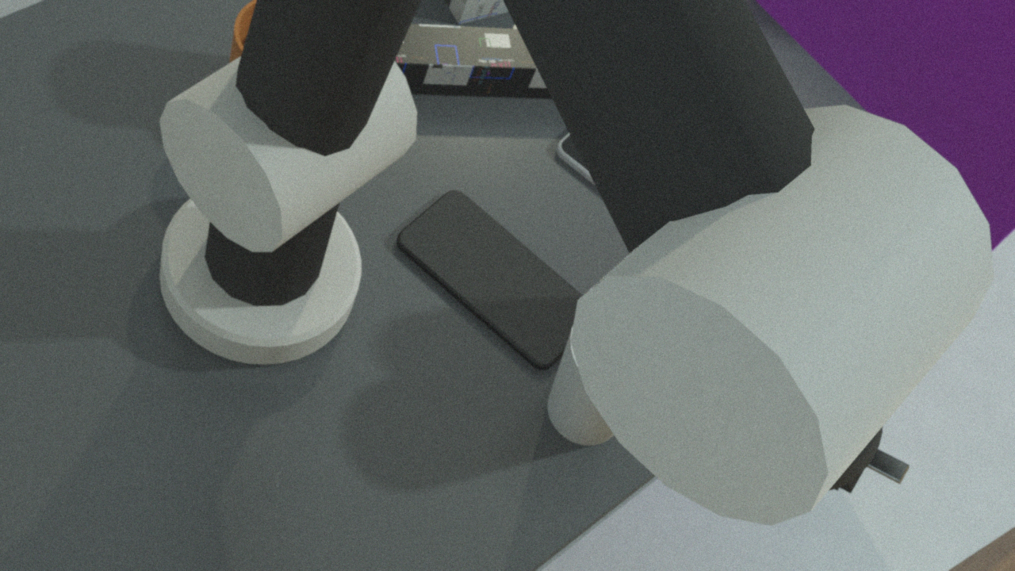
depth of the phone near [493, 277] ... 43.1 inches.
foreground pick, the spot at pixel [989, 374] vs the spot at pixel [111, 132] ... The spot at pixel [111, 132].
spatial distance the phone near [493, 277] to the spot at pixel [990, 217] ... 28.6 inches.
estimated 3D distance, the spot at pixel [111, 132] to the spot at pixel [452, 264] ... 10.9 inches.
depth at the spot at pixel [452, 264] ... 42.9 inches.
lens-to-spot at pixel [990, 217] distance ... 61.9 inches.
the spot at pixel [411, 105] observed depth ... 35.1 inches.
distance the spot at pixel [583, 397] to the spot at pixel [989, 374] ... 53.7 inches.
